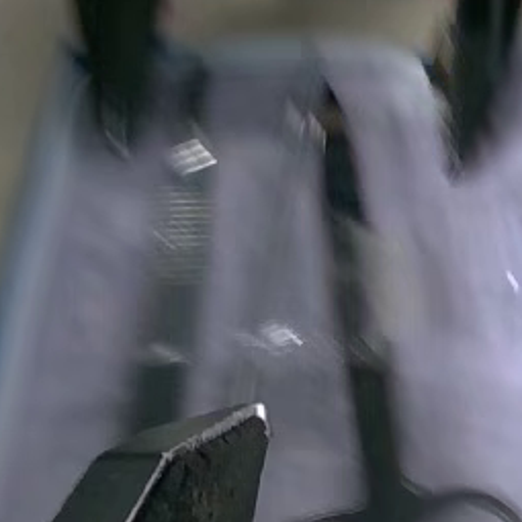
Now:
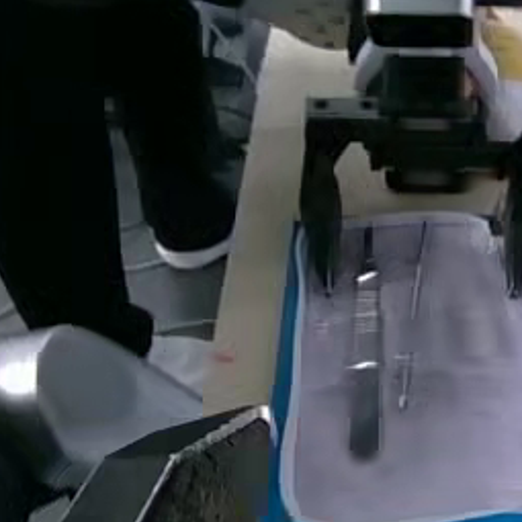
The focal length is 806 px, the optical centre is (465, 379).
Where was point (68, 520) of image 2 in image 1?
on the gripper
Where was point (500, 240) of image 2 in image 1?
[443, 98]
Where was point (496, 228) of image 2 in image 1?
[438, 78]
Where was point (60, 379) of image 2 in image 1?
out of view
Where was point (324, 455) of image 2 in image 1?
out of view
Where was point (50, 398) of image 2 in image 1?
out of view
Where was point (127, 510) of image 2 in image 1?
on the gripper
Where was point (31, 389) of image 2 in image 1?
out of view
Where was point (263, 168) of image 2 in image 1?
out of view
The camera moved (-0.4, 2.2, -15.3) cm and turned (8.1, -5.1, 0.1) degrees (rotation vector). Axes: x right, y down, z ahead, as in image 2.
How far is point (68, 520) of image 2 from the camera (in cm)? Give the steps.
In image 1: it moves with the camera, so can't triangulate
Estimated depth ≈ 6.4 cm
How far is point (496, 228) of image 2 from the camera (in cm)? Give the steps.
In image 1: (438, 78)
Lens distortion: small
Corrected for the turn = (438, 78) rotated by (-8.1, 5.1, -0.1) degrees = (509, 202)
Shift in y = 202 − 228 = -26 px
Pixels from centre = 202 − 379 = -177 px
Depth = (focal length × move down − pixels from centre × move ahead) ÷ shift = (806 × 2.2 − (-177) × (-15.3)) ÷ (-26) = (1773.2 − 2708.1) ÷ (-26) = -934.9 ÷ (-26) = 36.0 cm
